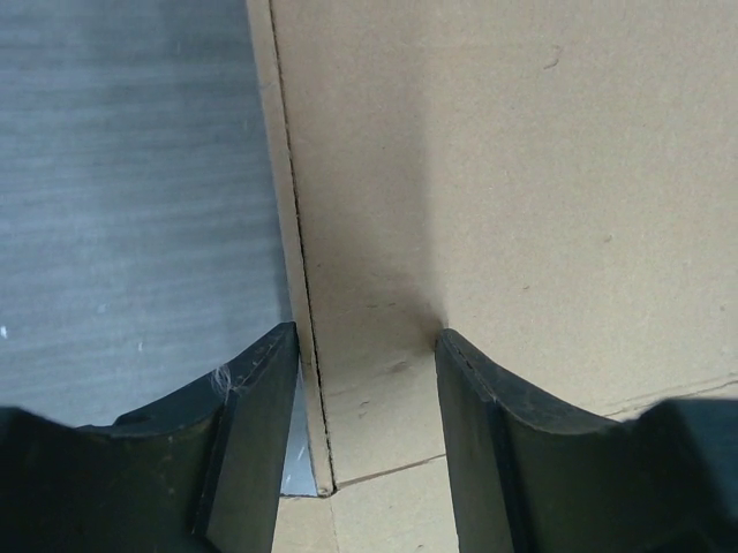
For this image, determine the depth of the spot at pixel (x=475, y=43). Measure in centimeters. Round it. about 14cm
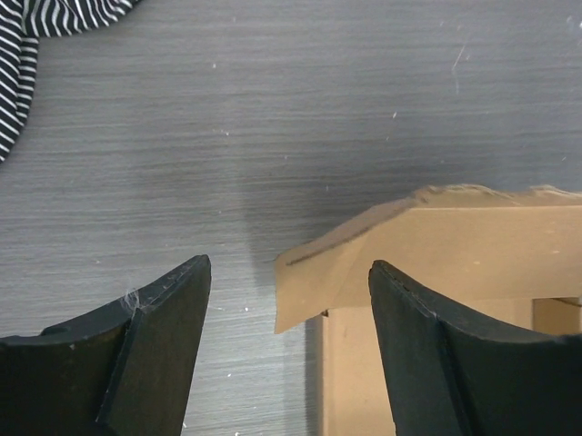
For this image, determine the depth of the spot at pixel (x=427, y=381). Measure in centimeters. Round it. about 9cm
